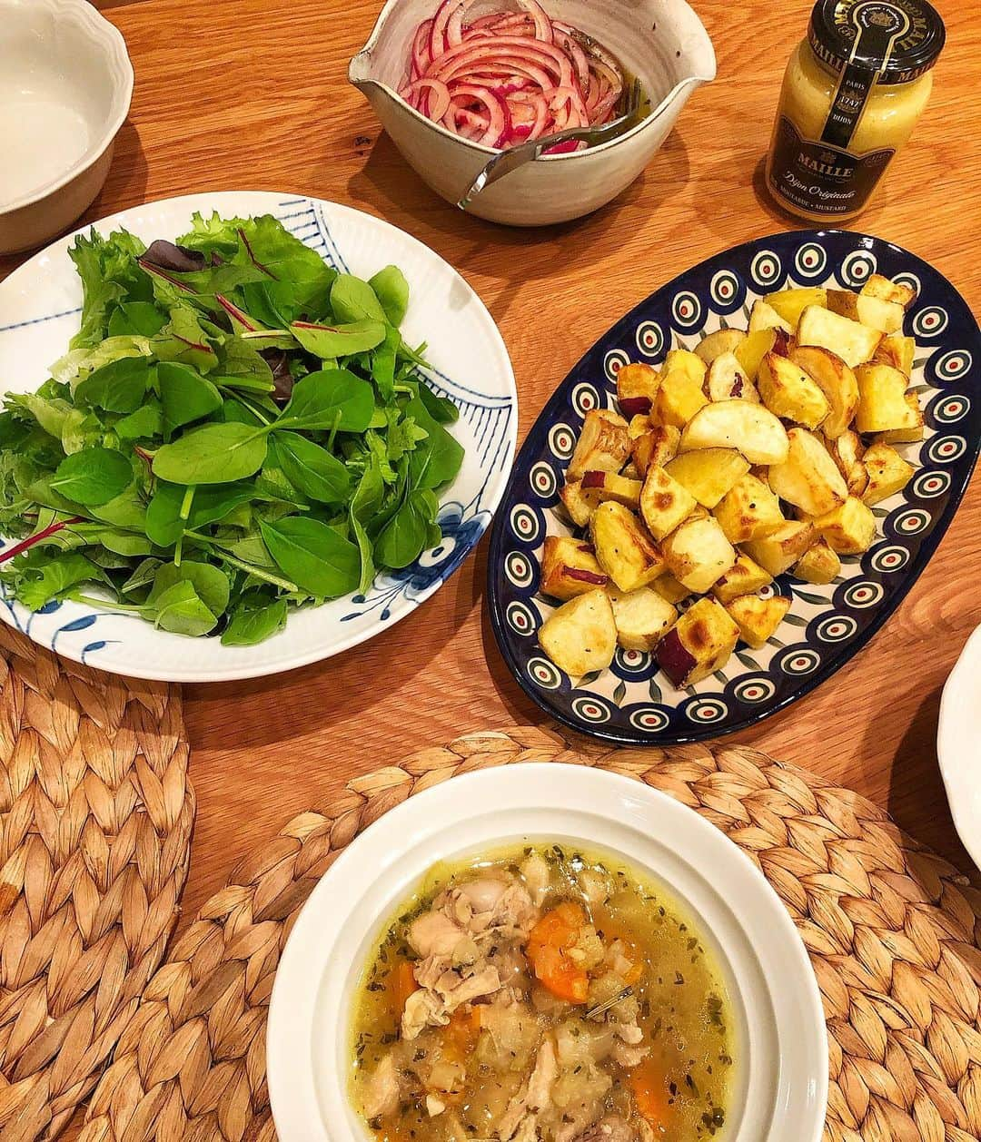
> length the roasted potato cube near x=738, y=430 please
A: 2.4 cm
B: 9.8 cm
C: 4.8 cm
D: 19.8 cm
C
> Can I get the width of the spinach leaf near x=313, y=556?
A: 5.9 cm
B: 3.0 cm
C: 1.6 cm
B
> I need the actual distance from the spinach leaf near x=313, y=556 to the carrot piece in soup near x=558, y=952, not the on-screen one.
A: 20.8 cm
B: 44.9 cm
A
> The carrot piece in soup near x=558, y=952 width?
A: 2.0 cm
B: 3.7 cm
A
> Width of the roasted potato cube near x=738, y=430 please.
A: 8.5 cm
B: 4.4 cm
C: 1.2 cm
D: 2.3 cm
D
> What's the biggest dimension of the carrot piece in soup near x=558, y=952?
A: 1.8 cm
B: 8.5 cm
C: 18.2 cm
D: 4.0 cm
D
